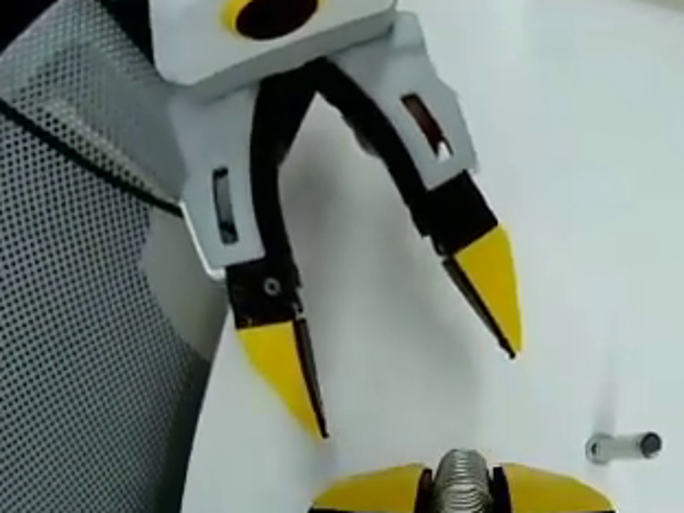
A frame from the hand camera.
The depth at the point at 575,20 is 32.5 centimeters.
In terms of distance to the camera, between the point at 143,82 and the point at 297,69 the larger belongs to the point at 143,82.
Of the point at 430,268 and the point at 251,235, the one nearer the lens is the point at 251,235.
The estimated depth of the point at 172,393 from the camera is 25.8 centimeters.
From the viewpoint of this photo, the point at 489,147 is 28.0 centimeters away.
